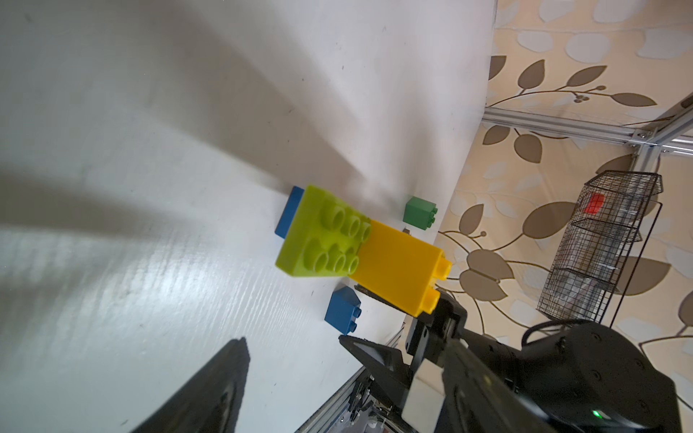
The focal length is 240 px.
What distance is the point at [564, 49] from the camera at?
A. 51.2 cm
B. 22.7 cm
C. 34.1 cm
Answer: A.
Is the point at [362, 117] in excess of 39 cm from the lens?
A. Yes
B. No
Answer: B.
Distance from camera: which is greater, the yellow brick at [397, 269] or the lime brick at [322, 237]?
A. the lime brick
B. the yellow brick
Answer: B.
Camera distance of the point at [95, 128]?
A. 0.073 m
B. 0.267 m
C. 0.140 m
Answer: A.
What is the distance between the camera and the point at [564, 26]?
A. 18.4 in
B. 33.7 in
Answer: A.
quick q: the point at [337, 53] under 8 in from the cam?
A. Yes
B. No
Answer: A.
